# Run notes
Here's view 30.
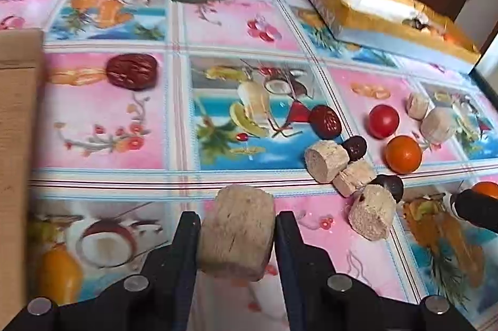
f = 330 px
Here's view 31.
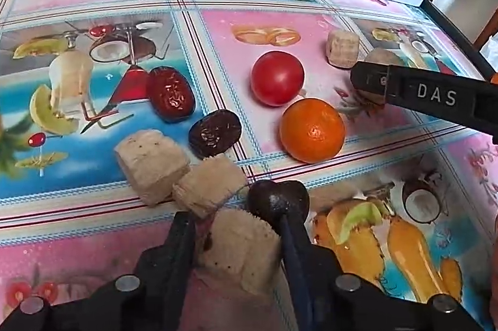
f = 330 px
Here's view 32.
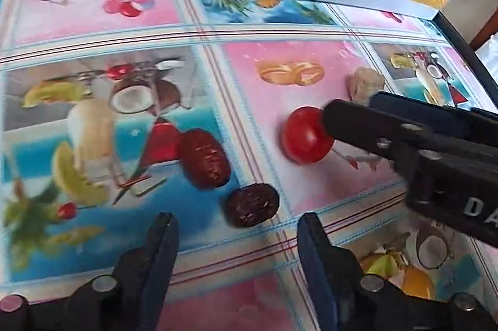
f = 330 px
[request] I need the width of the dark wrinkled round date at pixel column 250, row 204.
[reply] 0.019 m
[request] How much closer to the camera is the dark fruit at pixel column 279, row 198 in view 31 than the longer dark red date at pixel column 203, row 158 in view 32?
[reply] 0.025 m
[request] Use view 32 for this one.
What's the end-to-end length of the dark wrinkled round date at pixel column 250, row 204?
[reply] 0.028 m
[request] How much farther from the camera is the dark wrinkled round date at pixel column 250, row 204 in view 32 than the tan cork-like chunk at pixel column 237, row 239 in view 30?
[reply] 0.039 m
